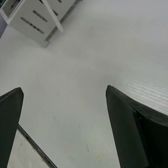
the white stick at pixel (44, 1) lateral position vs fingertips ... left: 54 mm
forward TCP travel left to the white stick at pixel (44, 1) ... 303 mm
